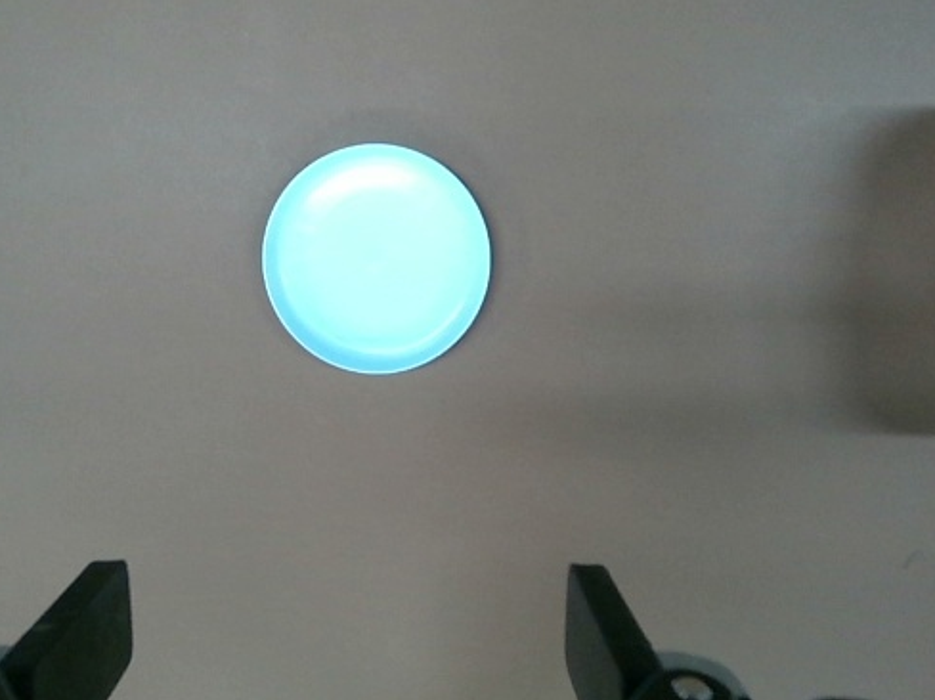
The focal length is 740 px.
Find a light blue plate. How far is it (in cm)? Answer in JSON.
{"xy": [377, 241], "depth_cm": 61.0}
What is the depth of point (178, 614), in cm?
68.4
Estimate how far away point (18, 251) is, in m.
0.65
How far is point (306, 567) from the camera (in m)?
0.67
